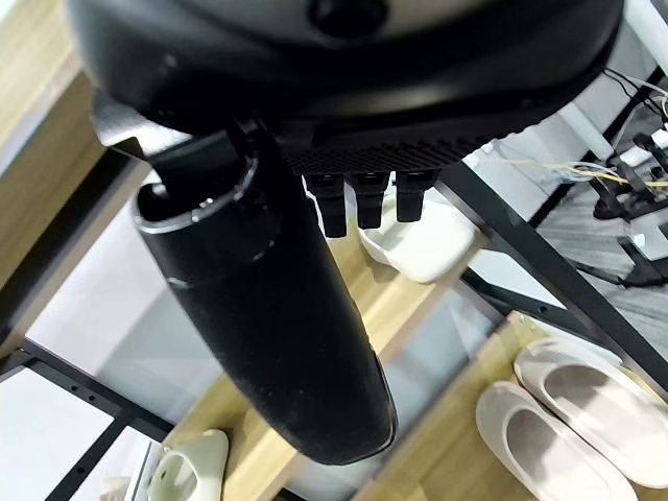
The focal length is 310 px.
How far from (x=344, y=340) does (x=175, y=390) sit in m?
0.657

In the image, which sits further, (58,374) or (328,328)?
(58,374)

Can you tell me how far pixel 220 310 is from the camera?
65mm

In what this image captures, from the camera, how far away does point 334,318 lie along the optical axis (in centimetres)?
7.6

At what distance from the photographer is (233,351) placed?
0.071 metres

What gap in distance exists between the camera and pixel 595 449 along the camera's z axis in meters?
0.431

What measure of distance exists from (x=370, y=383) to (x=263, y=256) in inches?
1.99

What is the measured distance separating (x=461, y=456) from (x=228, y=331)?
0.697 meters

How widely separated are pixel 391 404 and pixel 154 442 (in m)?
0.665

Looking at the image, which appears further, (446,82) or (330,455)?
(330,455)

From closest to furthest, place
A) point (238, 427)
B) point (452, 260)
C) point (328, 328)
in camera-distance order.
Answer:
point (328, 328)
point (452, 260)
point (238, 427)

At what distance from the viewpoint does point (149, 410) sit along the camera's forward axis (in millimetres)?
617

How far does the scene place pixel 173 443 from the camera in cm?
52.9

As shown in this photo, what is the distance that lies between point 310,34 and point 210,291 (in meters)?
0.047

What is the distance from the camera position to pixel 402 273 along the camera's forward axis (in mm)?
404

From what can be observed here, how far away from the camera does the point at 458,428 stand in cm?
60.2

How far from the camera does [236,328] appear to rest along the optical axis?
6.7cm

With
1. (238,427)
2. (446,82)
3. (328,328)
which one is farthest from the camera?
(238,427)

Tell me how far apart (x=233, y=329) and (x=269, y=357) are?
1.1cm

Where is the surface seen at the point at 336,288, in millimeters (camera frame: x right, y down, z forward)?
(1, 7, 78)

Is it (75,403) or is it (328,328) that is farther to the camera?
(75,403)

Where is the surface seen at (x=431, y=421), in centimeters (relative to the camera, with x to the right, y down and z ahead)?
(19.1, 31.1, 60.5)

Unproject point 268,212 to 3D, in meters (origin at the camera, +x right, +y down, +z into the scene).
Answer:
(-0.012, -0.009, 0.060)
